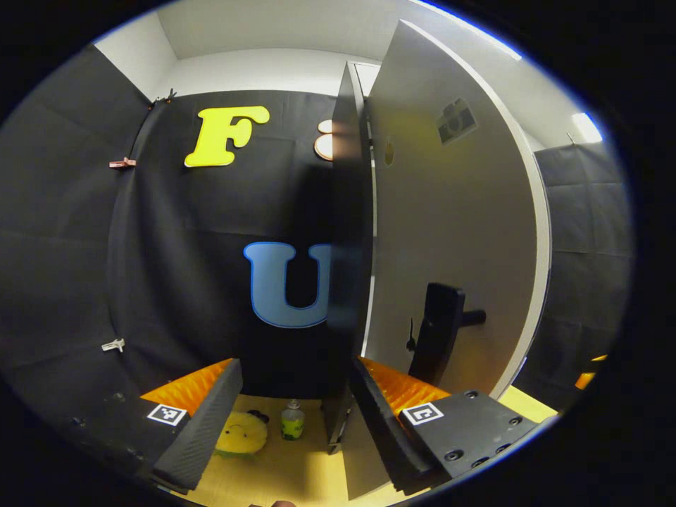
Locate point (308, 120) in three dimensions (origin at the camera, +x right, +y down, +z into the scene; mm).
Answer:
(-81, -561, 699)

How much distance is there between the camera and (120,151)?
40.5 cm

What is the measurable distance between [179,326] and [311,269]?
0.496m

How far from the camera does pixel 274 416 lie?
0.565 metres

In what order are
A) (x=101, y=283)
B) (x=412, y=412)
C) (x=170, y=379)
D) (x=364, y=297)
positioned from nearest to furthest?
(x=412, y=412), (x=364, y=297), (x=101, y=283), (x=170, y=379)

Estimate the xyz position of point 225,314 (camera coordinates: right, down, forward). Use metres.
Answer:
(-0.343, 0.219, 0.614)

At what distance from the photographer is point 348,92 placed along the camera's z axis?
363 mm

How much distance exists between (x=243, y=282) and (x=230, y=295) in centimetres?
6.6

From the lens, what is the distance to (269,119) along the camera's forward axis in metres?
0.671

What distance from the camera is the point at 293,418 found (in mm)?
422

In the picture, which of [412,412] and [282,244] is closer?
[412,412]

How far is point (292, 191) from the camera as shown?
67.0 cm

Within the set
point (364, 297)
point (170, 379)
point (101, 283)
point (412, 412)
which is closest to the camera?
point (412, 412)

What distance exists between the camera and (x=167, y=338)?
547 mm

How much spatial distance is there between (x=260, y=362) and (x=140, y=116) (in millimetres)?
1148

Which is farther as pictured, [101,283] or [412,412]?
[101,283]

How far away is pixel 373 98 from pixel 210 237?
0.611 metres

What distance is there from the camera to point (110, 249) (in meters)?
0.435

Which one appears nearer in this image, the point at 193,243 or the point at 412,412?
the point at 412,412

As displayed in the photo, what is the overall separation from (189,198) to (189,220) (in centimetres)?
8.2

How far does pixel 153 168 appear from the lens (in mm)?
526

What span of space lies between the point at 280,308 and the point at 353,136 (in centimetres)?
55.6

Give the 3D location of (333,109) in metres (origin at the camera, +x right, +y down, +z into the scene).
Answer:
(0.016, -0.642, 0.720)
